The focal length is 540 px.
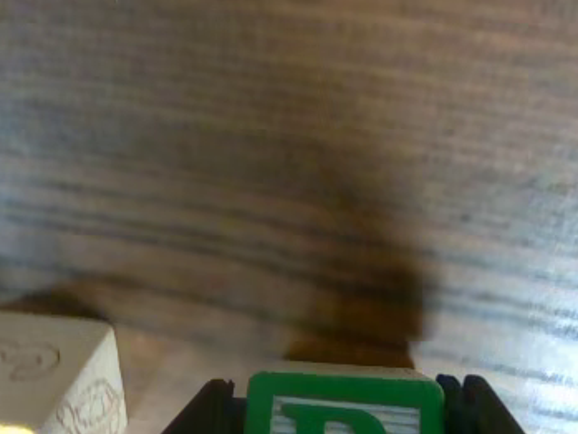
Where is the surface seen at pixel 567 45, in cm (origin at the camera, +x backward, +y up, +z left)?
(-8.3, 2.7, -4.4)

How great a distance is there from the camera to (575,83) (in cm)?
8.5

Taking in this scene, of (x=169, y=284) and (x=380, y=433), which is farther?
(x=169, y=284)

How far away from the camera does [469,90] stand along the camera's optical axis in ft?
0.288

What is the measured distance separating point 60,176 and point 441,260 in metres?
0.074

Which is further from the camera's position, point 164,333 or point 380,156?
point 164,333

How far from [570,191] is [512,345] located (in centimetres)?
3.4

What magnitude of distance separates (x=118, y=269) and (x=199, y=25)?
5.2 centimetres

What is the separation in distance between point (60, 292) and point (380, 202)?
7.0 cm

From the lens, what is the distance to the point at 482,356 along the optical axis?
10.8 centimetres

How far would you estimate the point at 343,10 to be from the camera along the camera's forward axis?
0.281 ft

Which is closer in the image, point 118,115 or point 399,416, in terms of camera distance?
point 399,416

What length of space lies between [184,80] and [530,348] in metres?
0.084

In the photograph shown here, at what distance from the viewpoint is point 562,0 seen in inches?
3.17

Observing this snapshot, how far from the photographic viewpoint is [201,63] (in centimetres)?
9.2

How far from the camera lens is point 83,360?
105 millimetres

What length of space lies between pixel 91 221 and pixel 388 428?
6.8 cm

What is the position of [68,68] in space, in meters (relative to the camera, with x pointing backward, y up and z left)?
(-0.096, 0.026, 0.039)

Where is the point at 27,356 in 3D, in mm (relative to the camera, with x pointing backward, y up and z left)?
(-105, -27, 50)

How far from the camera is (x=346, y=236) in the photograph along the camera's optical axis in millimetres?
101

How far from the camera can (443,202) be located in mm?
96
